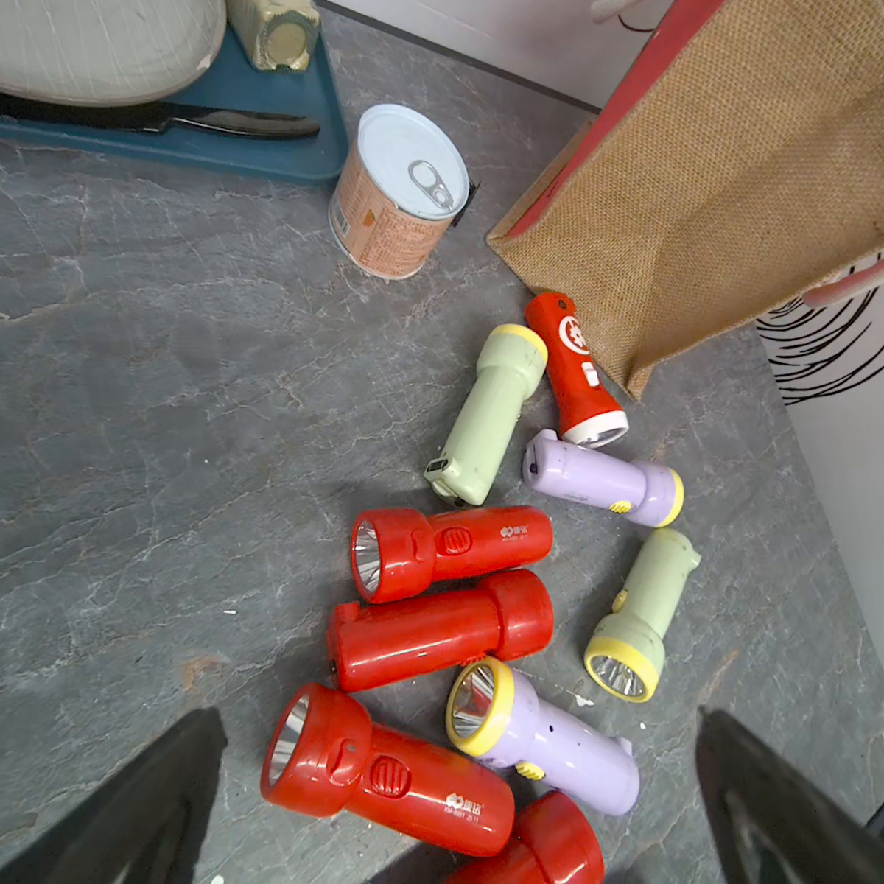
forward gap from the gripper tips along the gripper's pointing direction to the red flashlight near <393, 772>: 2.8 in
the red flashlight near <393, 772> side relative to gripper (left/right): left
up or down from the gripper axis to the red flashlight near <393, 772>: down
